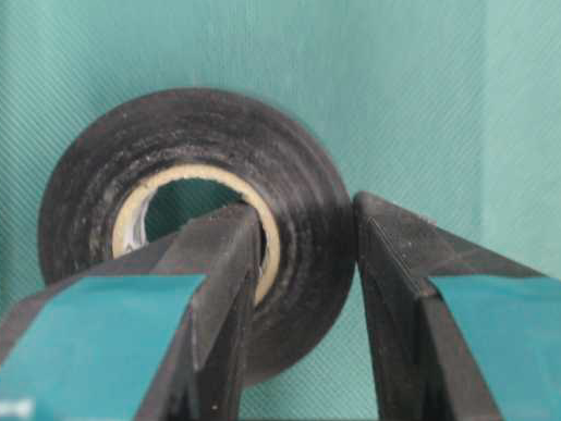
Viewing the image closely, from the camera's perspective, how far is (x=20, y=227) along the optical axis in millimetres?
177

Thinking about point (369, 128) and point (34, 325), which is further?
point (369, 128)

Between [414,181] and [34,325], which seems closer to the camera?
[34,325]

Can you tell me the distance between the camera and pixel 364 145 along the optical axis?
0.591ft

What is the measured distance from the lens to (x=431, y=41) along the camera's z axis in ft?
0.59

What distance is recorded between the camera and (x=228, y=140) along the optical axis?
0.14 meters

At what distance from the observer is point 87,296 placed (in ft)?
0.31

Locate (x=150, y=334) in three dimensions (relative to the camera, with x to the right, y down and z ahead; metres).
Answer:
(-0.016, 0.015, 0.084)

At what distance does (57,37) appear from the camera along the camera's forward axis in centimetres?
17.4

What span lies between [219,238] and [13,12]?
3.65 inches

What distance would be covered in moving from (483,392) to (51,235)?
0.10 m

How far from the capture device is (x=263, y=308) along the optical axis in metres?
0.15

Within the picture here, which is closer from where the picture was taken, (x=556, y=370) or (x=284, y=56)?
(x=556, y=370)

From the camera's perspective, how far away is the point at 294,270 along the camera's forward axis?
0.15 metres

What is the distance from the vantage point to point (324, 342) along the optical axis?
0.18 metres

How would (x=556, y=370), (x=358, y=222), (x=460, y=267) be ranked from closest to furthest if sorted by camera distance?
(x=556, y=370)
(x=460, y=267)
(x=358, y=222)

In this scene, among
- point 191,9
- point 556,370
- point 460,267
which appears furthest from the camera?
point 191,9

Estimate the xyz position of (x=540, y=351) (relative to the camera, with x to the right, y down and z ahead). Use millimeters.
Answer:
(30, 16, 80)

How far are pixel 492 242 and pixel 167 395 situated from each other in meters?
0.13

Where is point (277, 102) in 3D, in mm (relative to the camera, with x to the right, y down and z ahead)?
(-1, -28, 178)

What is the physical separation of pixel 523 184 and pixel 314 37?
6.7 cm

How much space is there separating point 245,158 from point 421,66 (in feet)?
0.20
